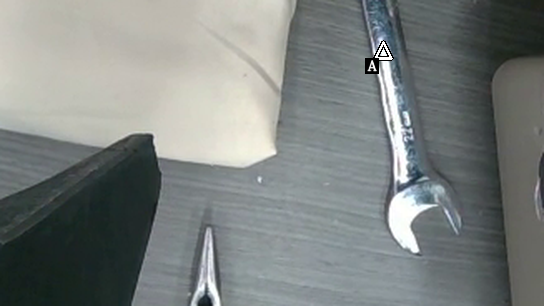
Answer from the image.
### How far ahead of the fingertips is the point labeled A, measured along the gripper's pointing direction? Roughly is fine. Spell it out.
six inches

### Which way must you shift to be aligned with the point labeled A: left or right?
right

